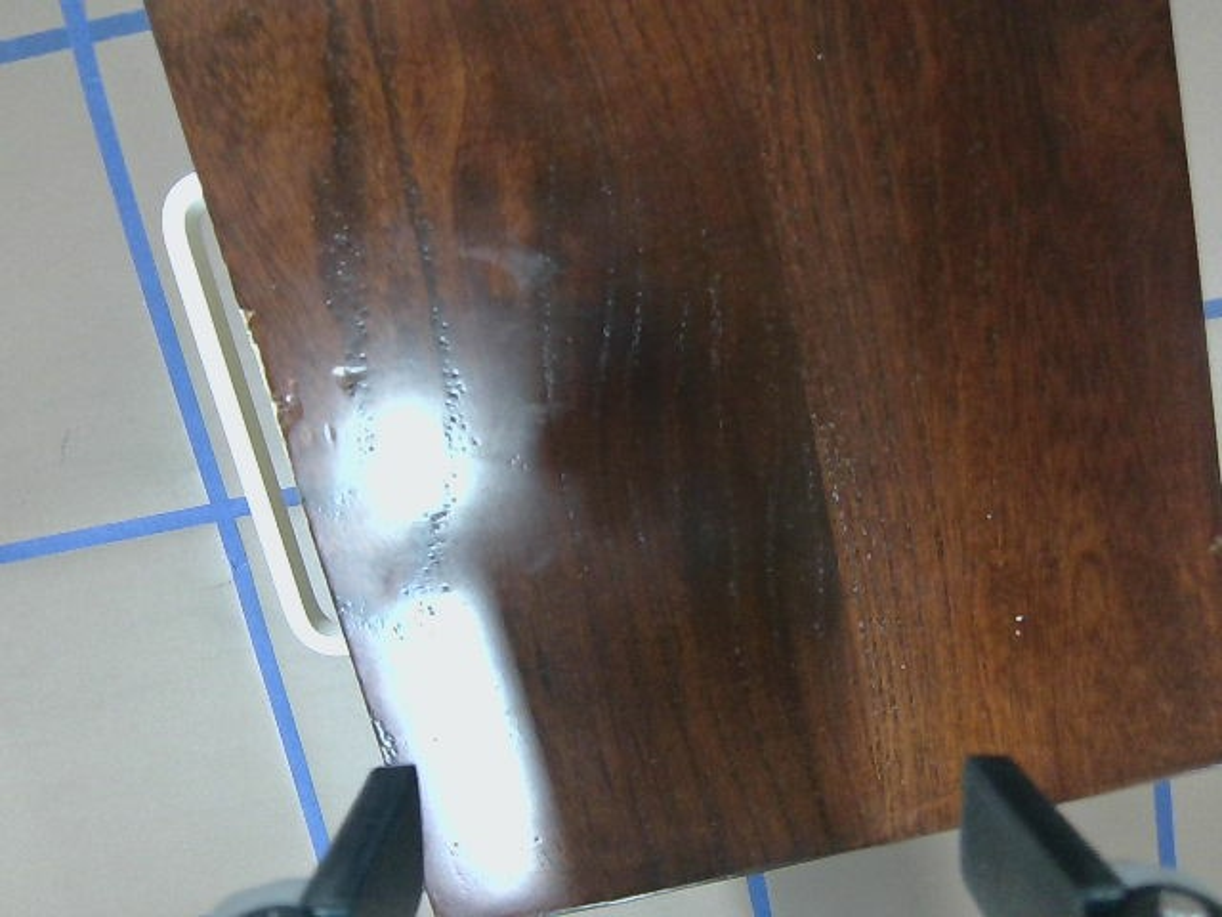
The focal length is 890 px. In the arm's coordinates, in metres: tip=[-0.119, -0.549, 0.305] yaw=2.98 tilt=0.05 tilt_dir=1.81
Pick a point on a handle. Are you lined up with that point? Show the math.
Handle: pixel (312, 625)
Going straight down, the gripper lands at: (654, 604)
Gap right in the picture ≈ -0.117 m
Gap up in the picture ≈ -0.020 m
Picture right, in the arm's axes = (cos(yaw), sin(yaw)) = (cos(2.98), sin(2.98)) = (-0.987, 0.161)
Picture up, in the arm's axes = (-sin(yaw), cos(yaw)) = (-0.161, -0.987)
Move = gap right · picture right + gap up · picture up = -0.117 · (-0.987, 0.161) + (-0.020) · (-0.161, -0.987) = (0.119, 0.001) m
Goal = tip + move = (-0.119, -0.549) + (0.119, 0.001) = (0.000, -0.548) m
Length of the move = √(0.119² + 0.001²) = 0.119 m
Lined up (within 0.02 m)? 0.119 ≥ 0.02, so no
